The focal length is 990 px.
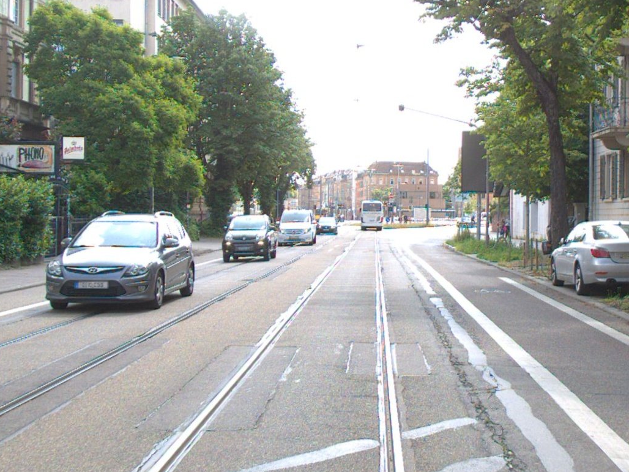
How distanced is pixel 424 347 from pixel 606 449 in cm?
517

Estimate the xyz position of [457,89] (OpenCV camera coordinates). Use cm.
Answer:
(632, -613, 4299)

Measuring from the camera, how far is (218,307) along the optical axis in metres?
16.6

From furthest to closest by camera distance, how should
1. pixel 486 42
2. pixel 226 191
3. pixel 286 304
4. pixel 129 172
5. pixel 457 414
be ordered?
pixel 226 191 > pixel 129 172 > pixel 486 42 > pixel 286 304 > pixel 457 414

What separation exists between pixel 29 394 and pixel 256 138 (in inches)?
2426

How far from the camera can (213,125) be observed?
225 feet

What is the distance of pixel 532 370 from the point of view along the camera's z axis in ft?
32.8

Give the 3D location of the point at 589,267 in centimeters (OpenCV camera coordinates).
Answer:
(545, 60, 1927)

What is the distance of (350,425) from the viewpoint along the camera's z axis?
7210 mm

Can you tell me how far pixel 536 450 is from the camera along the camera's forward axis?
6369mm

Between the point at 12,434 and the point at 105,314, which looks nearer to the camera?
the point at 12,434

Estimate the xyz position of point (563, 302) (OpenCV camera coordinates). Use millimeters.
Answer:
(4726, 1197, 18517)

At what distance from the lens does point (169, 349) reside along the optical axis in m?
11.3

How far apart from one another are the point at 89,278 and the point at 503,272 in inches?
607

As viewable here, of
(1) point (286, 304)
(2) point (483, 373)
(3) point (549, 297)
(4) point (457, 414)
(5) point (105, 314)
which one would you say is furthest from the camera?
(3) point (549, 297)

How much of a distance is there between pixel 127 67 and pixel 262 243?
39.8ft

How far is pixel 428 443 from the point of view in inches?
266

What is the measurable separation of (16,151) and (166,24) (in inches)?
1793

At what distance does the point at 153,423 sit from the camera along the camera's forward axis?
24.1ft

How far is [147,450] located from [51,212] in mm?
26392

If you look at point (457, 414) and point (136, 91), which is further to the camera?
point (136, 91)

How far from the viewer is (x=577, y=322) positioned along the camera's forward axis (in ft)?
49.1

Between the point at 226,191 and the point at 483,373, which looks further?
the point at 226,191
